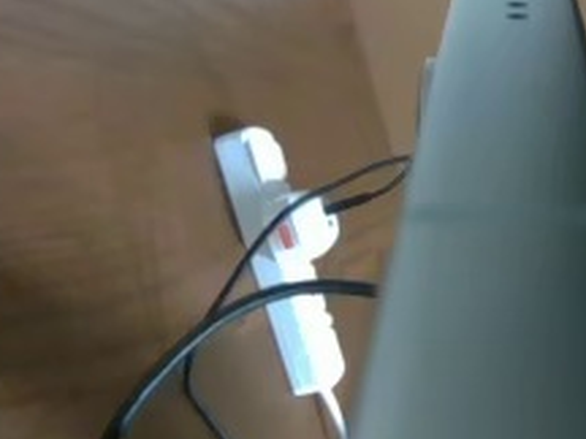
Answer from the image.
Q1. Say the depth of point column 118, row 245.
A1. 22.2 in

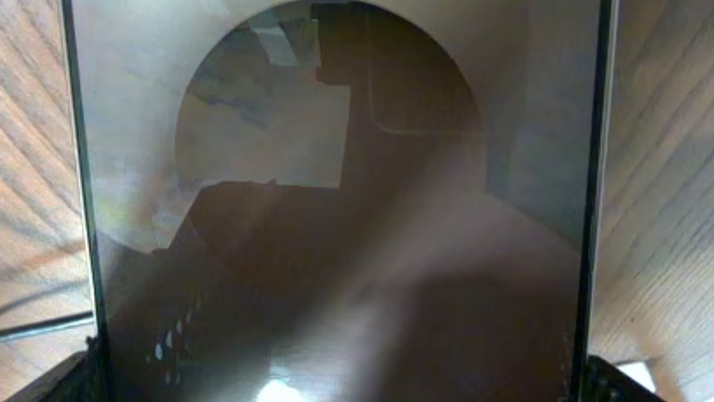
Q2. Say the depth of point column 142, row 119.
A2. 3.5 in

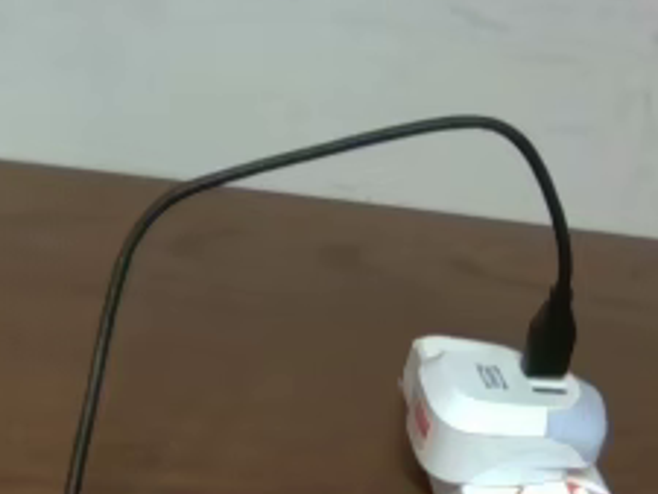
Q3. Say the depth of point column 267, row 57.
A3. 23.4 in

